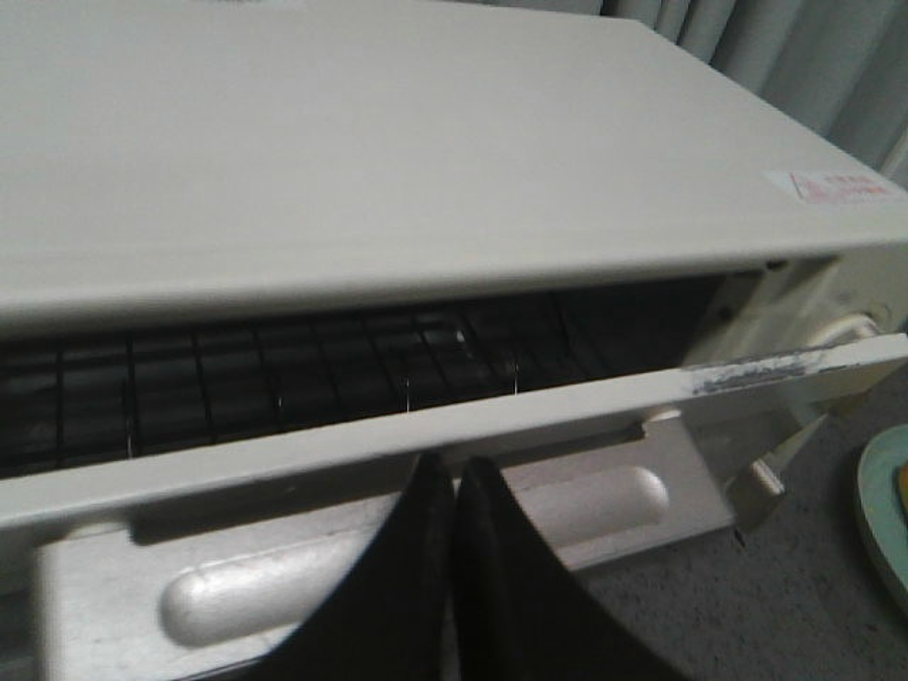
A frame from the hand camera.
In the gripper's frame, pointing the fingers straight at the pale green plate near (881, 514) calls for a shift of 23.3 cm right and 16.3 cm down.
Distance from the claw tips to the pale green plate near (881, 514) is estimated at 35.8 cm.
